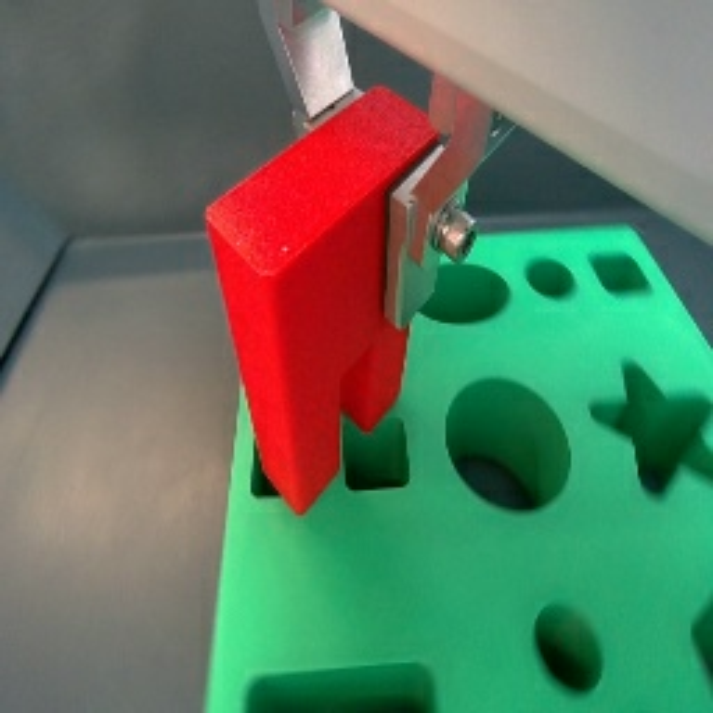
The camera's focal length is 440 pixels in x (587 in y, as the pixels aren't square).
What is the distance between the camera and pixel (x=555, y=215)?
=> 35.5 cm.
From this vantage point, how far off is pixel (x=260, y=338)?
=> 11.4 cm.
closer one? pixel (x=499, y=394) / pixel (x=288, y=455)
=> Pixel (x=288, y=455).
